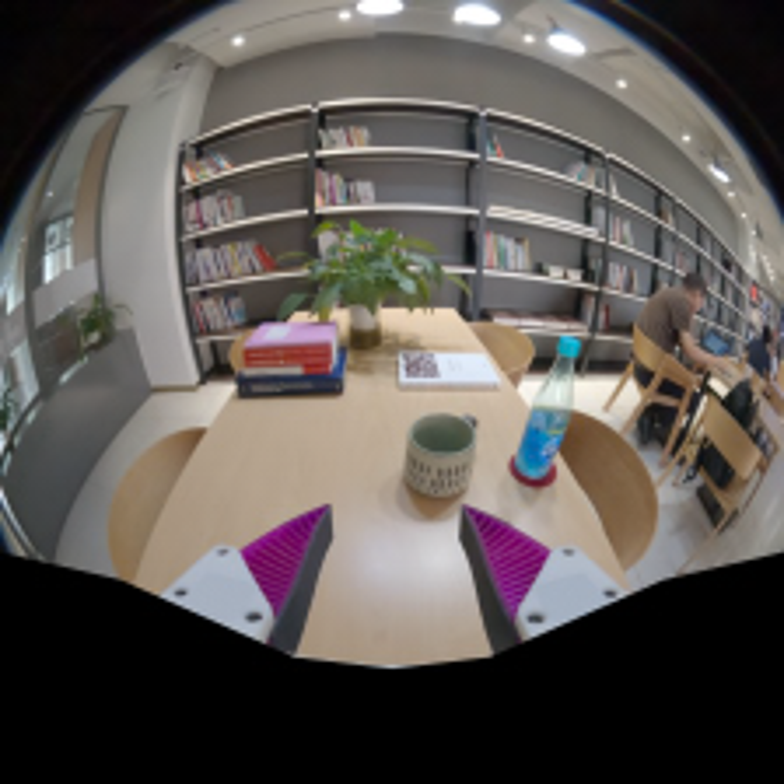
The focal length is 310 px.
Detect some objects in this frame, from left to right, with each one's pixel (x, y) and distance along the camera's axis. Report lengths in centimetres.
1. book: [246, 386], 64.2 cm
2. green potted plant: [362, 271], 71.1 cm
3. book: [418, 369], 73.6 cm
4. green ceramic mug: [439, 463], 38.2 cm
5. wooden chair: [505, 344], 112.5 cm
6. blue plastic bottle: [551, 407], 38.1 cm
7. wooden chair: [621, 488], 48.4 cm

